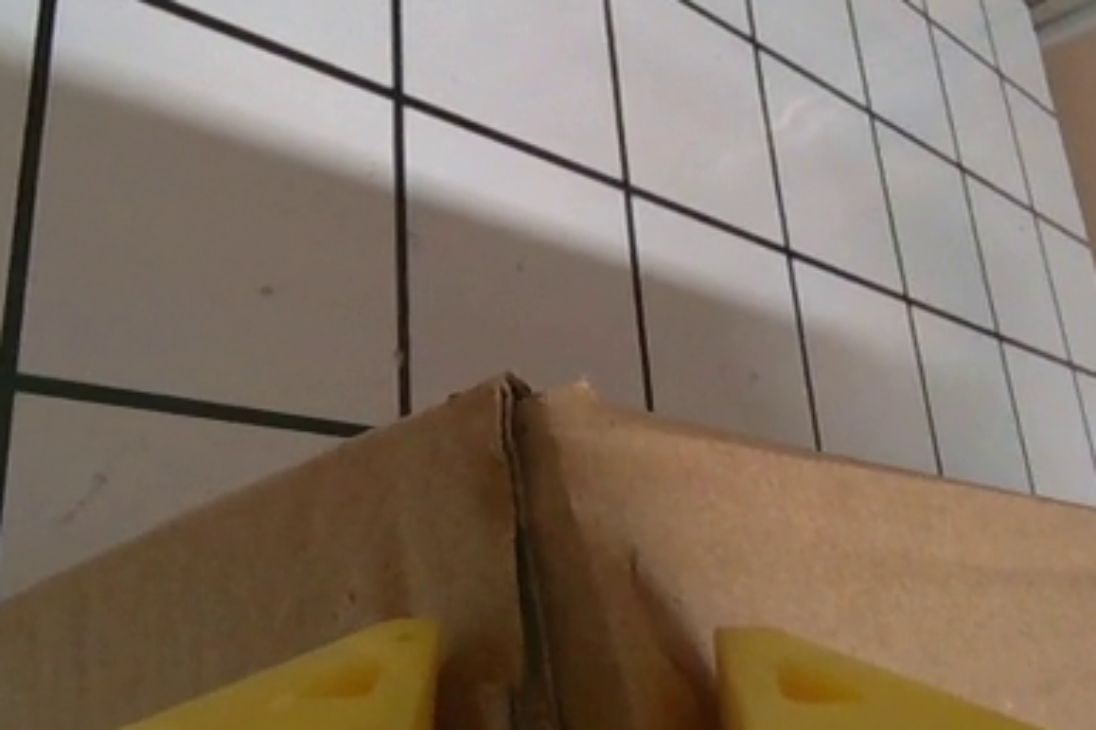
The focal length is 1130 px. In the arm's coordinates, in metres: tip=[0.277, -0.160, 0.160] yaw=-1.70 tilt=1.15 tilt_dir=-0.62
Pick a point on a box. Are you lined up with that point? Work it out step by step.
Box: pixel (790, 583)
Spot straight below the gripper: (573, 685)
Gap right in the picture ≈ 0.027 m
Gap up in the picture ≈ 0.012 m
Picture right, in the arm's axes = (cos(yaw), sin(yaw)) = (cos(-1.70), sin(-1.70)) = (-0.129, -0.992)
Picture up, in the arm's axes = (-sin(yaw), cos(yaw)) = (0.992, -0.129)
Move = gap right · picture right + gap up · picture up = 0.027 · (-0.129, -0.992) + 0.012 · (0.992, -0.129) = (0.008, -0.028) m
Goal = tip + move = (0.277, -0.160) + (0.008, -0.028) = (0.285, -0.188) m
Distance to move = √(0.008² + (-0.028)²) = 0.029 m
Lined up (within 0.02 m)? 0.029 ≥ 0.02, so no
